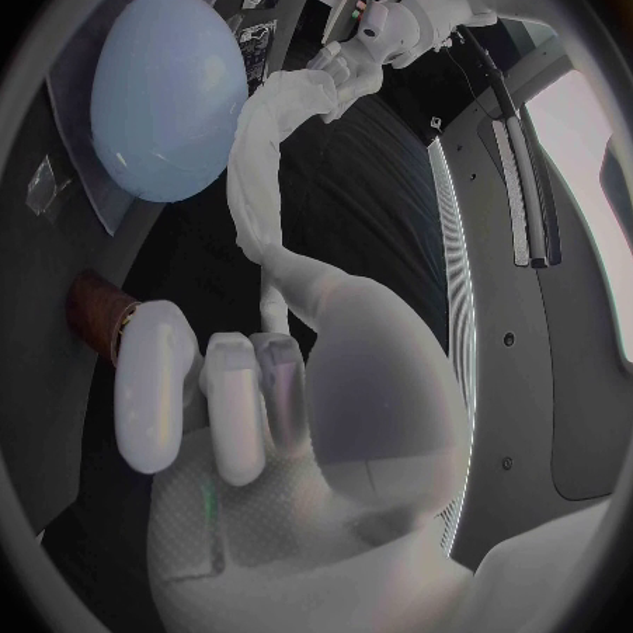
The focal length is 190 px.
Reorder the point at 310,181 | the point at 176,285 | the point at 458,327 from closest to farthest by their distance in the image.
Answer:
the point at 176,285, the point at 310,181, the point at 458,327

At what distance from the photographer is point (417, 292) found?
1275 millimetres

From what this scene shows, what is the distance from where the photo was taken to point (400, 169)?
1.451 metres

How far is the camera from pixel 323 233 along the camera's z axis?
94.6cm

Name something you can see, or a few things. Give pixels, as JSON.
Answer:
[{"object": "mask", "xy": [267, 163]}, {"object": "balloon", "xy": [169, 93]}, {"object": "brown holder", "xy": [98, 309]}]

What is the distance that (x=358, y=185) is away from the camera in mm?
1125

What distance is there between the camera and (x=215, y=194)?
650mm

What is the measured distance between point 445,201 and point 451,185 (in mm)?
224

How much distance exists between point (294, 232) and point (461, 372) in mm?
1427

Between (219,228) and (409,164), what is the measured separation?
1.875 metres

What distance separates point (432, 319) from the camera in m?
1.327

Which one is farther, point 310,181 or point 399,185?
point 399,185

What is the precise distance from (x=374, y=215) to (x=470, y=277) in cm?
103.3

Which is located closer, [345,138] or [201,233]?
[201,233]

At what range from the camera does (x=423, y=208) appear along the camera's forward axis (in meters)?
1.525

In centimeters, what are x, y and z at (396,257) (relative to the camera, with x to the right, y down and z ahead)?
(55.0, -32.3, 121.1)

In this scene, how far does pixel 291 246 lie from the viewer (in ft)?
2.746

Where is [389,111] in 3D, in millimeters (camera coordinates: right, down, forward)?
(895, -1967, 1666)
